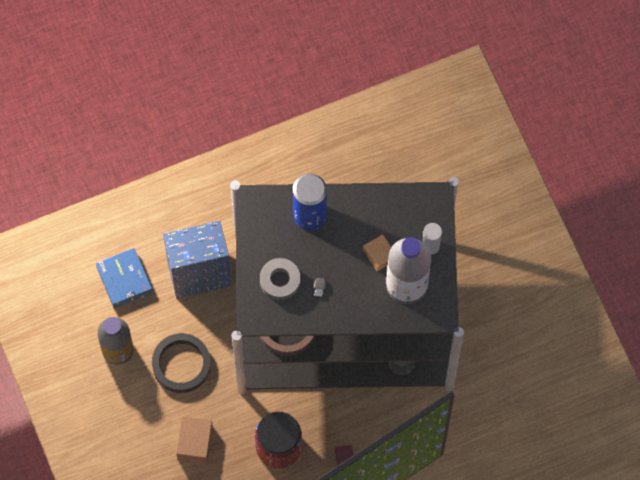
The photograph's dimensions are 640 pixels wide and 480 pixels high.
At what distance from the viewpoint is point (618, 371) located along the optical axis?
470.5 centimetres

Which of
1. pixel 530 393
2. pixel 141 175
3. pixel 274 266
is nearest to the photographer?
pixel 274 266

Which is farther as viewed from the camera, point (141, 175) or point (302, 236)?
point (141, 175)

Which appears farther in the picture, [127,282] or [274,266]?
[127,282]

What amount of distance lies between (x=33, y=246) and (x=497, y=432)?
2.847 ft

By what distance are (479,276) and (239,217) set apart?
1.718 feet

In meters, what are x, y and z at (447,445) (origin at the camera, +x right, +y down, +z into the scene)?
(0.217, 0.350, 4.663)

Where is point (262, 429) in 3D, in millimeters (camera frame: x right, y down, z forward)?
(-96, 316, 4567)

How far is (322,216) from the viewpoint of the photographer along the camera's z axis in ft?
14.416

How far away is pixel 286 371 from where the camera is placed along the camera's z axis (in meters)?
4.694

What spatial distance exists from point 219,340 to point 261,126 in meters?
0.881

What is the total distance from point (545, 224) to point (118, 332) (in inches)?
30.74

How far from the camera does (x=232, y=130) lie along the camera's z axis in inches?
216.55

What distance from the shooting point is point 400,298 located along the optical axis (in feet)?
14.359

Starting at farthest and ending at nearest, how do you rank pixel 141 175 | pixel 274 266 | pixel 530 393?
1. pixel 141 175
2. pixel 530 393
3. pixel 274 266

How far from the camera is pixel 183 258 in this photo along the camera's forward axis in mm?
4588

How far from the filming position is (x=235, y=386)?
4695 mm

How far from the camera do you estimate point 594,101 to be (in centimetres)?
552.2

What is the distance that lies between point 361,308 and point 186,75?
4.164ft

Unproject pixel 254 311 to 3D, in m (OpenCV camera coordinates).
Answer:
(-0.105, 0.115, 4.395)

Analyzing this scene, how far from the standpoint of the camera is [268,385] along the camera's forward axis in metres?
4.686

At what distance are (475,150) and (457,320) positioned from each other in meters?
0.529
